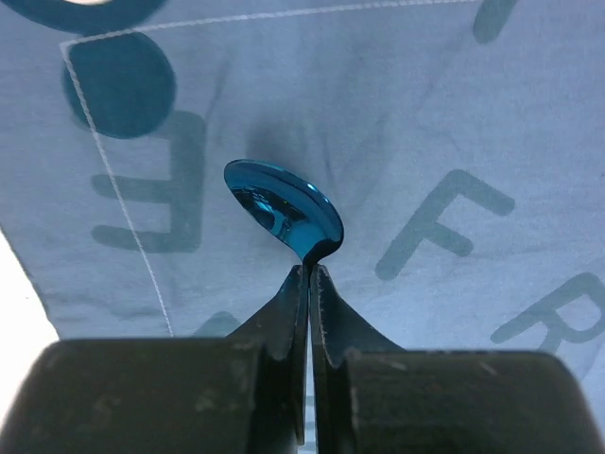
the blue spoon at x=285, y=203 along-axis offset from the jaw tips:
0.4 inches.
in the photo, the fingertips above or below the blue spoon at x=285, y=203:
Below.
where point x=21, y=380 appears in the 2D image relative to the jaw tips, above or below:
Below.
